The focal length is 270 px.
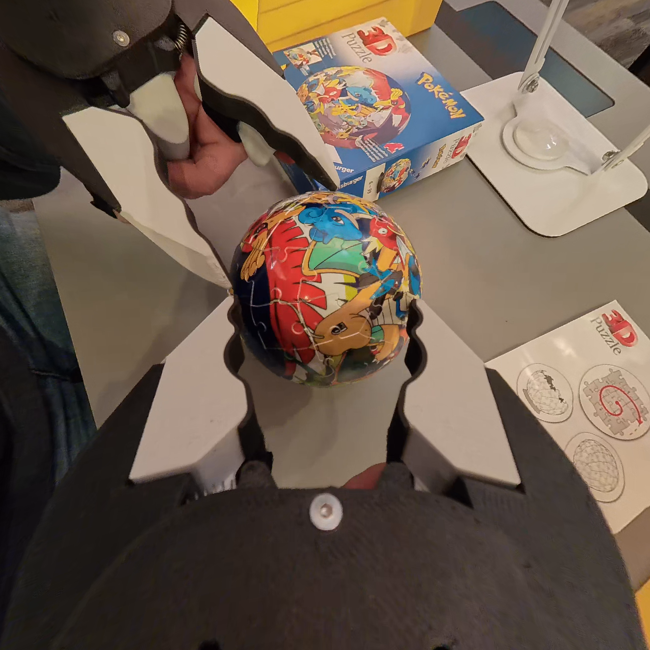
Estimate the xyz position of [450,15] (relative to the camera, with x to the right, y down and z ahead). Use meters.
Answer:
(0.189, -0.465, 0.410)

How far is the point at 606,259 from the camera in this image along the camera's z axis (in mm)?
286

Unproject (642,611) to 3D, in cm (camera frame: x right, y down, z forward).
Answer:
(21.8, 19.7, 18.8)

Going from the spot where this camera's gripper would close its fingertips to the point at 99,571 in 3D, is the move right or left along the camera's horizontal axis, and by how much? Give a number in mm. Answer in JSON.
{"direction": "left", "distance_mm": 38}

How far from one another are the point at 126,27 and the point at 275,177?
200mm

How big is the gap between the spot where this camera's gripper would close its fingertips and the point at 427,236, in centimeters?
19.2

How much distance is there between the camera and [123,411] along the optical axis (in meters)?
0.072

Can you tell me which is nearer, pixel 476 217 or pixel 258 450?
pixel 258 450

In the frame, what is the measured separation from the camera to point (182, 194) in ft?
0.592

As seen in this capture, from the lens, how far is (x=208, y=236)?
0.930 feet

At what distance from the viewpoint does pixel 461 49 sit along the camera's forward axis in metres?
0.386

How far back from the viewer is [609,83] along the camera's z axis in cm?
37.1

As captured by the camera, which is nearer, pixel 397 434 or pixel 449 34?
pixel 397 434

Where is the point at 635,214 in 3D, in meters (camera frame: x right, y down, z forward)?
(0.347, -0.123, 0.304)

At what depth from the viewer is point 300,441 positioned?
0.226 m

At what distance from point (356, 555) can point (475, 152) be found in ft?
1.334

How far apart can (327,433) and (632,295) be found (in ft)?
1.092

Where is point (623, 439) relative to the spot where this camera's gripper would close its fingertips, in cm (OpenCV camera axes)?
(25.3, 11.2, 7.9)

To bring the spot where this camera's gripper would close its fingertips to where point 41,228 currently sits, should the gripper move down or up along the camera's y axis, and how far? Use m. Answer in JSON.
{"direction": "up", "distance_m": 0.084}

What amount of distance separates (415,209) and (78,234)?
1.160ft

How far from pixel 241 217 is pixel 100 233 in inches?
5.61

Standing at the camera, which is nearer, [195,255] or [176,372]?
[176,372]

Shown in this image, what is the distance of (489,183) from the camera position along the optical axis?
0.313 meters

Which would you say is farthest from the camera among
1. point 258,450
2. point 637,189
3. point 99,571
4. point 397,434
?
point 637,189

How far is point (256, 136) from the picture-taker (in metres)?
0.164

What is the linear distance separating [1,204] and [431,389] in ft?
2.484

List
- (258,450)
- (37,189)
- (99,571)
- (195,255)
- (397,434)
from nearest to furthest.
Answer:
(99,571)
(397,434)
(195,255)
(258,450)
(37,189)
